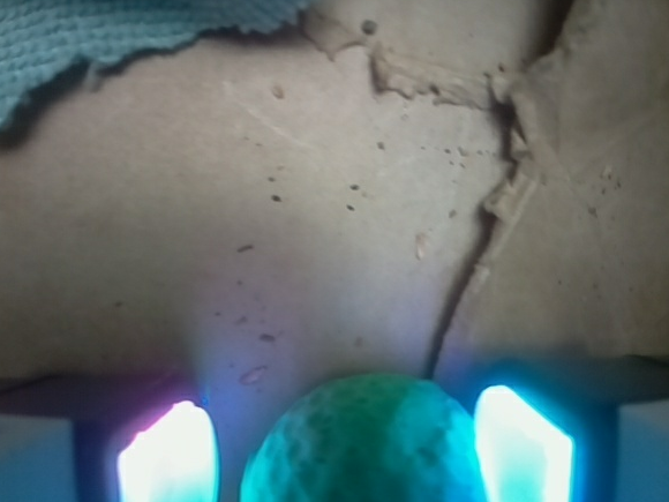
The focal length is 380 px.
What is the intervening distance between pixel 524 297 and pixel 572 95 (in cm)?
3.9

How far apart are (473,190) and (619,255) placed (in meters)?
0.034

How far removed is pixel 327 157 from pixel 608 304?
62mm

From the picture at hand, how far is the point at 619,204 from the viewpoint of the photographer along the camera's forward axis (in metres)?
0.073

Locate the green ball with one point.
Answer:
[363, 457]

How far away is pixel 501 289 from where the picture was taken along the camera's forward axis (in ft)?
0.222

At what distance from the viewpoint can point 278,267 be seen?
2.35 inches

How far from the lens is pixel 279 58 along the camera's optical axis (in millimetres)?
61

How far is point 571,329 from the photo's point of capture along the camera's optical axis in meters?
0.071

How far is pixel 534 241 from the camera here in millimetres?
69

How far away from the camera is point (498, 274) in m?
0.068

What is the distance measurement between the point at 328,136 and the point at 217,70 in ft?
0.066

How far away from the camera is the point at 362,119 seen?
6.4 cm

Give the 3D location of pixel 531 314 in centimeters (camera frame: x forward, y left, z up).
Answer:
(6.9, -3.6, -1.2)

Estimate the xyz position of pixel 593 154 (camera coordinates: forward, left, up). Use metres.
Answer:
(0.070, -0.049, 0.018)
